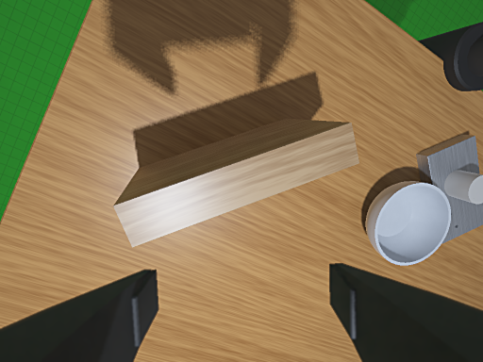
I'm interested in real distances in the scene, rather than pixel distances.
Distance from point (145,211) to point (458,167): 45.2 centimetres
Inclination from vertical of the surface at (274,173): 90°
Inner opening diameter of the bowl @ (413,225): 11.2 centimetres
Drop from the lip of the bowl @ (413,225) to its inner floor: 4.5 centimetres
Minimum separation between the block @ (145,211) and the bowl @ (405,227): 13.5 centimetres
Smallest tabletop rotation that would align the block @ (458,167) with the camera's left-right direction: 70°
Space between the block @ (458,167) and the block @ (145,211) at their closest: 19.8 centimetres
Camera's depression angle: 72°
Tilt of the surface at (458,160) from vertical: 90°
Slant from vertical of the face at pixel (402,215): 90°
